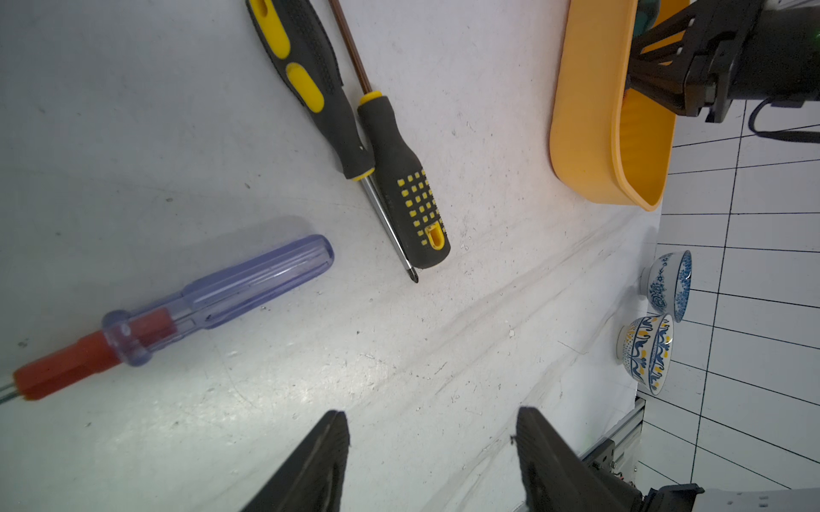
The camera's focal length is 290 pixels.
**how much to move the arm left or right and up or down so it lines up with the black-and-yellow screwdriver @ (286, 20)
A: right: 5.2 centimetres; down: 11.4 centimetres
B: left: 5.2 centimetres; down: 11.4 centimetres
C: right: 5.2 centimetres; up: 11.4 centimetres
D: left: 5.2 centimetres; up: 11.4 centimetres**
D

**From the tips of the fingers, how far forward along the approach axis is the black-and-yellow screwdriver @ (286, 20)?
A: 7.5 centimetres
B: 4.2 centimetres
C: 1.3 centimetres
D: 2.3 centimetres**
A

